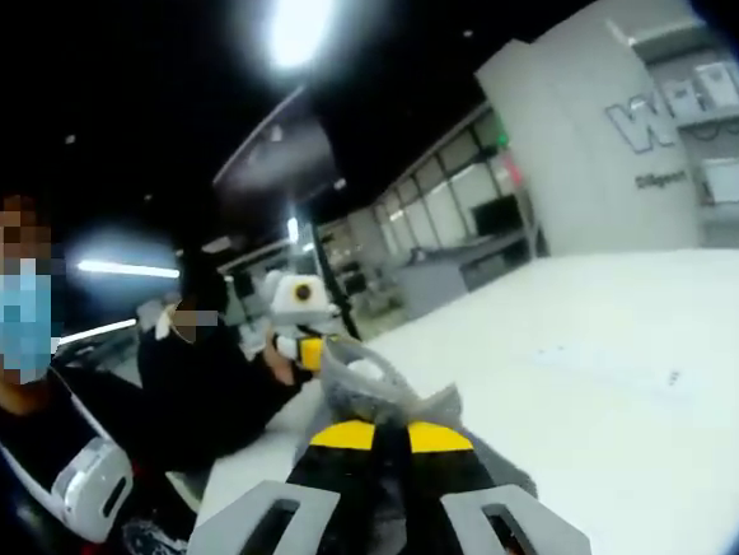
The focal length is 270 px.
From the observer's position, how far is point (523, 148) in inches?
82.80

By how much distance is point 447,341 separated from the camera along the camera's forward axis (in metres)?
0.476

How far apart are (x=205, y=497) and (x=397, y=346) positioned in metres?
0.454

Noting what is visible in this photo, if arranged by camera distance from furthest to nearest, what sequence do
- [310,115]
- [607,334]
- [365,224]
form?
[365,224]
[310,115]
[607,334]

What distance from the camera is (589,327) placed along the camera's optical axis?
0.949 ft

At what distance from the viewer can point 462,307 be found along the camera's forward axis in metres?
0.657

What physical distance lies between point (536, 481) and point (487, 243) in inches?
91.21

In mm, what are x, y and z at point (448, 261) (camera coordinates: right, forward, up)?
(657, 2193, 138)

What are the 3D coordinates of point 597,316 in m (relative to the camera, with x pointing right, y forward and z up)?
(0.350, 0.304, -0.053)

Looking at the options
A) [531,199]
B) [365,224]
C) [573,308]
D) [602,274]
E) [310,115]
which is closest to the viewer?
[573,308]

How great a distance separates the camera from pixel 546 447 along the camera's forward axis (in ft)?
0.502

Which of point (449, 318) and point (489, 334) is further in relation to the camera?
point (449, 318)

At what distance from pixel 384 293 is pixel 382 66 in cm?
291.1

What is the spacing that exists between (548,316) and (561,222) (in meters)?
2.264

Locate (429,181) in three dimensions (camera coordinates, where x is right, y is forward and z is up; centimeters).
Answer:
(105.9, 459.4, 174.9)

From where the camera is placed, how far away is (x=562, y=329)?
32.8 cm

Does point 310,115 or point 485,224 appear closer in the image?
point 310,115

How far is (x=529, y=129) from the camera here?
1.949 meters

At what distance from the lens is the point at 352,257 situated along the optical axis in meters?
5.256

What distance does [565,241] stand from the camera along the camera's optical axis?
2037 millimetres

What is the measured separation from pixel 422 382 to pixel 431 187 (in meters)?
4.721

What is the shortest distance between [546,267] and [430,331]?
1.485ft

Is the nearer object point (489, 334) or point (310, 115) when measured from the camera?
point (489, 334)
